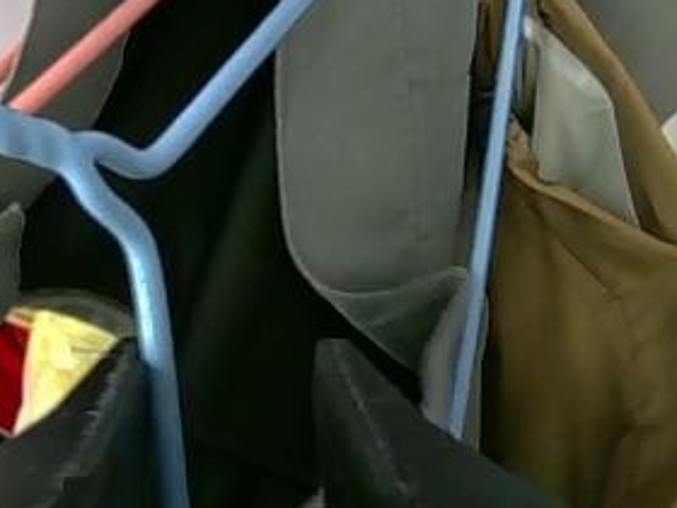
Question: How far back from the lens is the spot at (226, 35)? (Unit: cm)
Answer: 20.9 cm

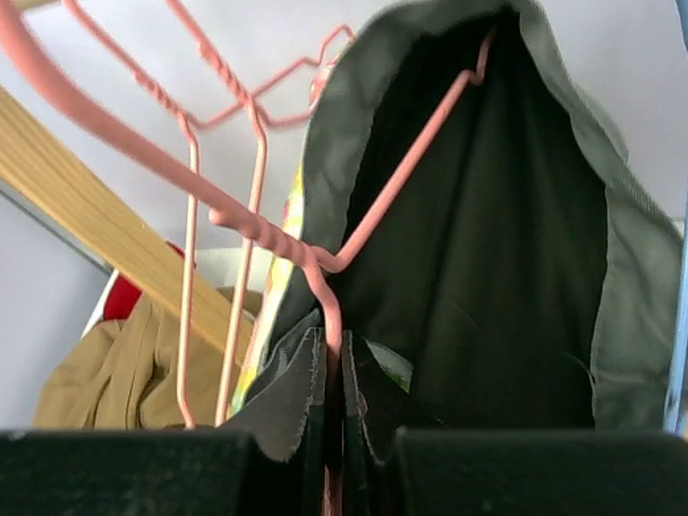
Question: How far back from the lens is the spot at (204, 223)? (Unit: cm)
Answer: 87.3 cm

